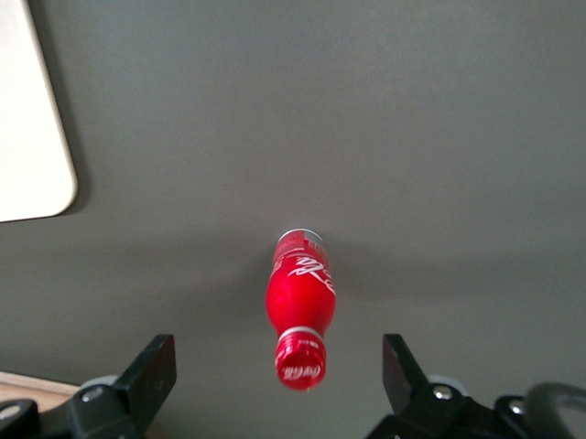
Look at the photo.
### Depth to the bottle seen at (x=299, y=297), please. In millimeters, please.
It's about 213 mm away.

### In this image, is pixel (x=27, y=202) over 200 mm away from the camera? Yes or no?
Yes.

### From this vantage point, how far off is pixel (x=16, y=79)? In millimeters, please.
Looks like 313 mm.

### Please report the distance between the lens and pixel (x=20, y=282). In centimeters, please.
Estimated at 36.2 cm.

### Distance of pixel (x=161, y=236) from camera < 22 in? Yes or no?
Yes.

